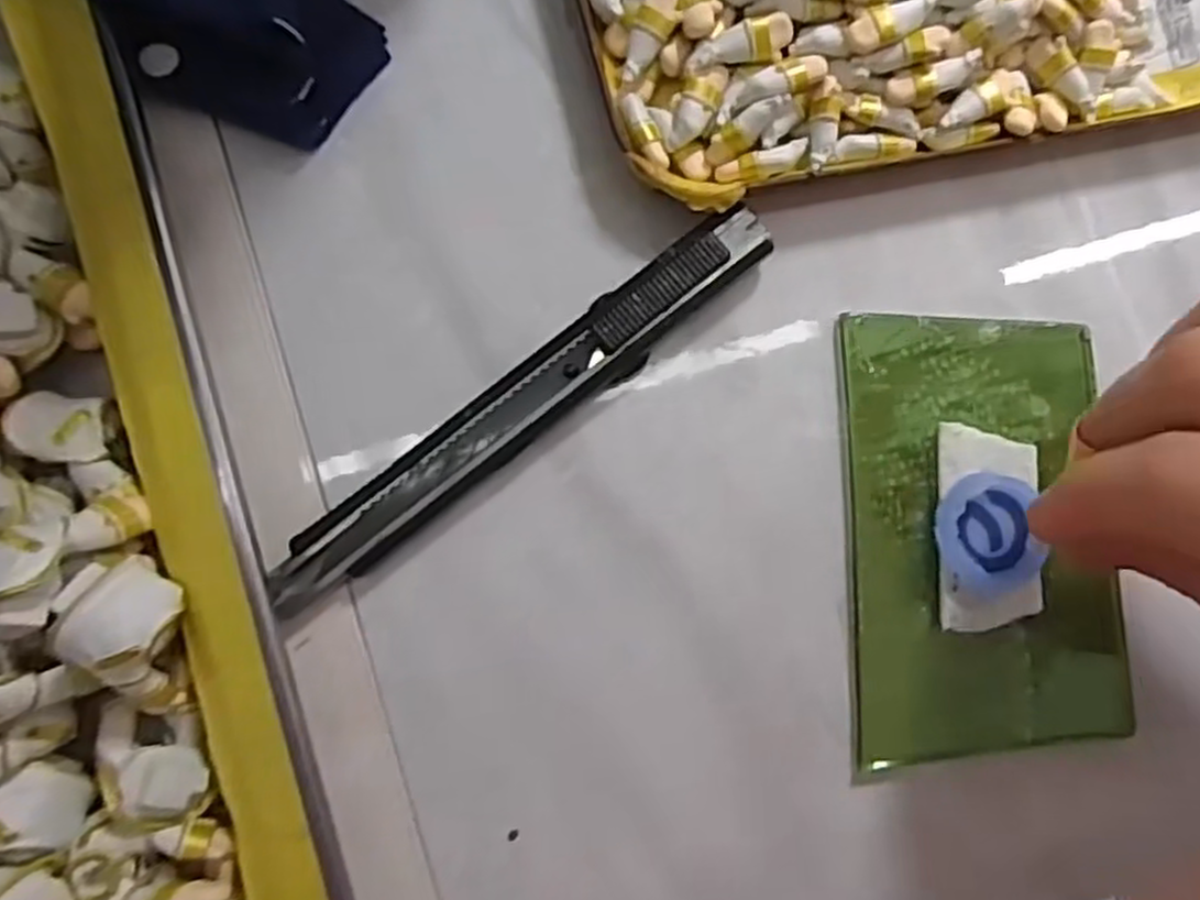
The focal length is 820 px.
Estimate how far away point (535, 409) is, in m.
0.178
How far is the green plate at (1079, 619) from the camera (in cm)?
19.6
